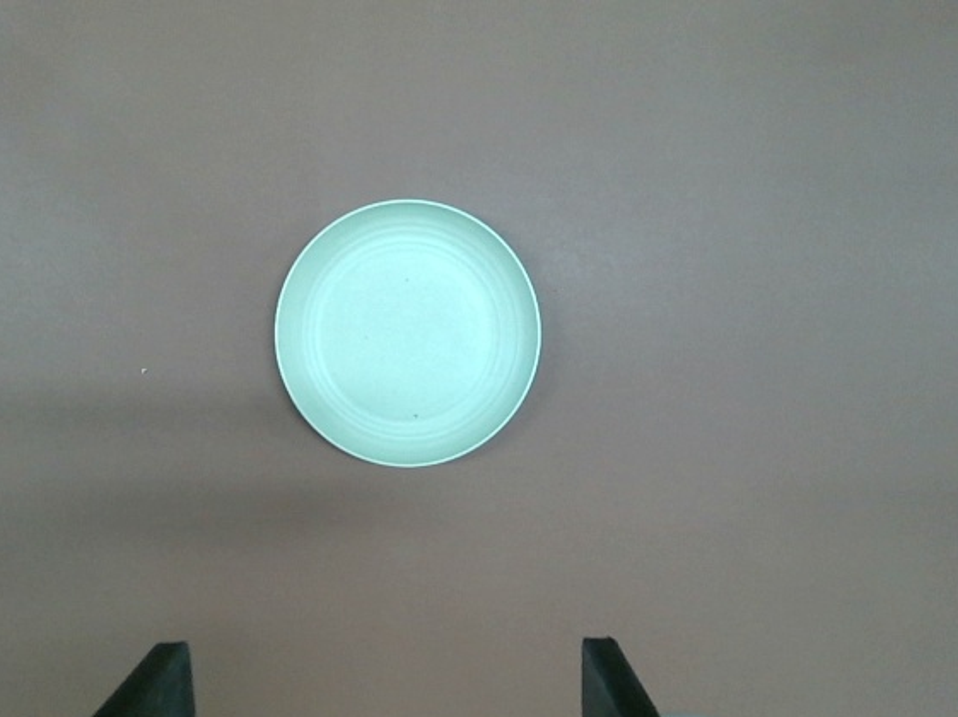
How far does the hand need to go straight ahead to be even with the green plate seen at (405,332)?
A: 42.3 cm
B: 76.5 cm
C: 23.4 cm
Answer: A
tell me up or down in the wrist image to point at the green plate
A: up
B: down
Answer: A
